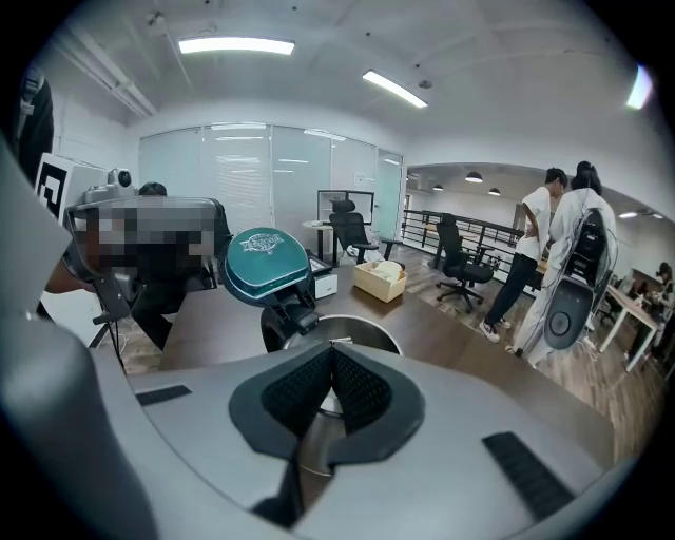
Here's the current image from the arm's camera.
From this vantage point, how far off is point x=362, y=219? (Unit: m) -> Around 1.92 meters.
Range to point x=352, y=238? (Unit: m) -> Point x=352, y=238 sits about 1.74 meters away.
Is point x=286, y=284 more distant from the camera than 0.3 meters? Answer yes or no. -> no
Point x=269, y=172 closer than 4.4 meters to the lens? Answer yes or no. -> yes
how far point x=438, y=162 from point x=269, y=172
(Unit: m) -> Just about 3.54 meters.
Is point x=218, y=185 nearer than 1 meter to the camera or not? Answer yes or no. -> no
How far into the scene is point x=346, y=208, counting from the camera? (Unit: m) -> I'd say 1.78 meters.
